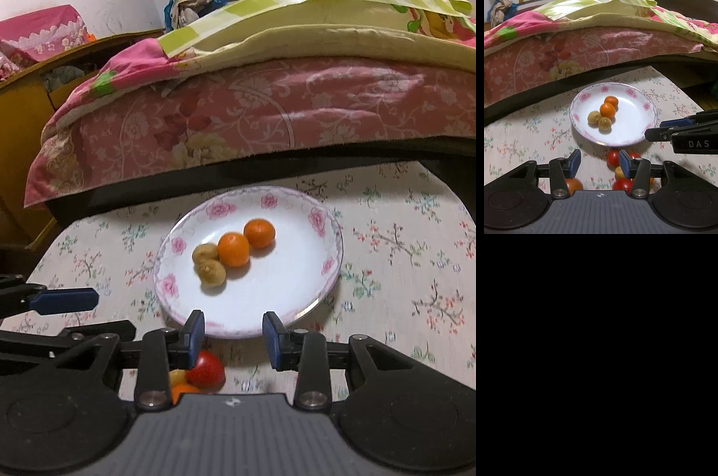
the surface at [345, 251] depth estimate = 26 cm
the surface at [373, 292] depth estimate = 22 cm
the surface at [374, 81] depth estimate = 24 cm
the surface at [158, 285] depth estimate = 24 cm
the surface at [117, 41] depth estimate = 91 cm
the surface at [436, 79] depth estimate = 21 cm
the surface at [158, 285] / the surface at [373, 292] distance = 20 cm
the surface at [44, 80] depth from viewpoint = 66 cm
